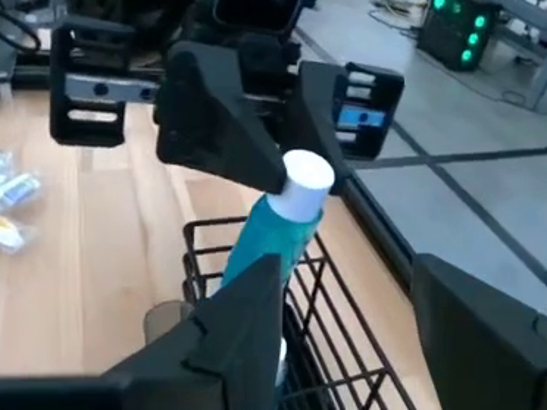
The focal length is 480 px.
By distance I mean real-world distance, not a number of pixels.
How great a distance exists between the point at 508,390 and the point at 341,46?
346.2cm

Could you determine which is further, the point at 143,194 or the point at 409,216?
the point at 409,216

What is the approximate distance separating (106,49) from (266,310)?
0.181 metres

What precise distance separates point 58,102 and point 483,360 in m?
0.202

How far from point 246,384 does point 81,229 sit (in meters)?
0.356

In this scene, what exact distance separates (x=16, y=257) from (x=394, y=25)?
13.221ft

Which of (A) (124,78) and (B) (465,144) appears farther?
(B) (465,144)

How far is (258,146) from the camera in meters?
0.190

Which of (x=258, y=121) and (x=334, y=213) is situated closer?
(x=258, y=121)

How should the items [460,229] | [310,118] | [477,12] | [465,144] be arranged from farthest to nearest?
[477,12]
[465,144]
[460,229]
[310,118]

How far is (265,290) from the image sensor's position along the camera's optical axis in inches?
3.32

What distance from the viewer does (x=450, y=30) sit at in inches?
127.20

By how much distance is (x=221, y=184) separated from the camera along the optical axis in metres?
0.467

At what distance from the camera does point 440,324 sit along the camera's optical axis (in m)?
0.089

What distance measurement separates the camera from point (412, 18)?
4115mm

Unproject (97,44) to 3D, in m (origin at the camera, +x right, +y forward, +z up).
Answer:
(-0.078, 0.217, 0.072)

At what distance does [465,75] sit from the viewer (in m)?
3.250

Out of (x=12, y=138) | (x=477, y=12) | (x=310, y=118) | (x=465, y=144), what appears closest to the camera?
(x=310, y=118)

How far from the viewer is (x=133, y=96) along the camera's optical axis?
0.226 meters

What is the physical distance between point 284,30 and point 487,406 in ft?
0.743

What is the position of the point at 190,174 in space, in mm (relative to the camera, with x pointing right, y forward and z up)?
(-80, 473, 31)

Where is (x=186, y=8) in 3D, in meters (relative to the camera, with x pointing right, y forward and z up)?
(-0.056, 0.307, 0.127)

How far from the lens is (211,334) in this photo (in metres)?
0.068
